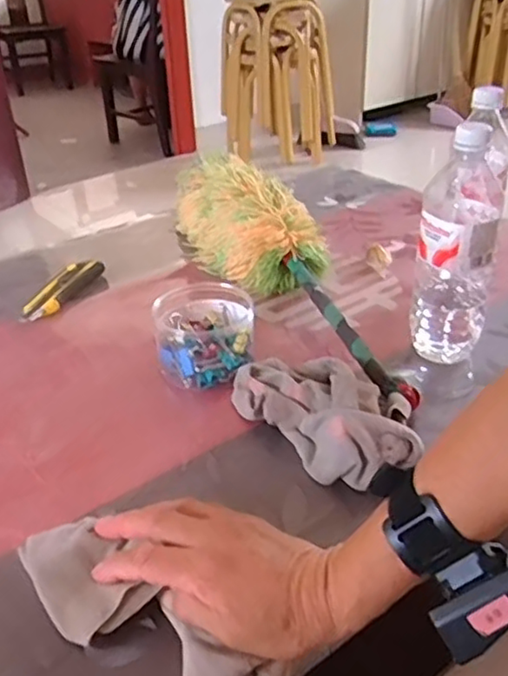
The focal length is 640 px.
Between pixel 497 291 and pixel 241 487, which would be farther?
pixel 497 291

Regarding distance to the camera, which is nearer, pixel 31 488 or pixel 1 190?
pixel 31 488

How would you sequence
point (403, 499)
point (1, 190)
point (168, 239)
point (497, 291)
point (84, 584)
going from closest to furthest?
point (403, 499)
point (84, 584)
point (497, 291)
point (168, 239)
point (1, 190)

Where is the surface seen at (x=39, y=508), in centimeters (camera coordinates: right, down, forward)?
(-16.7, 13.2, 50.1)

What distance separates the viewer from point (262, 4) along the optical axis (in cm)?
251.8

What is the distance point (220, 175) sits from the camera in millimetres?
907

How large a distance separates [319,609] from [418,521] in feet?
0.272

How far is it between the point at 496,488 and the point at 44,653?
28.8 centimetres

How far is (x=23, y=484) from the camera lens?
0.523 meters

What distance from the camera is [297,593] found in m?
0.382

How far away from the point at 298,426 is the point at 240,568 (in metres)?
0.175

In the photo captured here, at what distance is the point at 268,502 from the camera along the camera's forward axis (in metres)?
0.512

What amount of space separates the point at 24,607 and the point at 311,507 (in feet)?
0.708

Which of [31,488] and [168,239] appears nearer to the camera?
[31,488]

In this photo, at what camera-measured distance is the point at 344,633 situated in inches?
15.01

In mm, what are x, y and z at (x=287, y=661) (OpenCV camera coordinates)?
(20, 194, 393)

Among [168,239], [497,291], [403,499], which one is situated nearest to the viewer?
[403,499]

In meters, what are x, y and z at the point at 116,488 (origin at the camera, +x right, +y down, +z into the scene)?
(-0.111, 0.122, 0.523)

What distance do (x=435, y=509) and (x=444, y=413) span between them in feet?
0.849

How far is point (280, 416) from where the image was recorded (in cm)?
54.9

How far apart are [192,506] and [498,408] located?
8.47 inches

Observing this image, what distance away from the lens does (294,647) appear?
38.3cm

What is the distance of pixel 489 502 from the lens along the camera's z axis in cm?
33.6
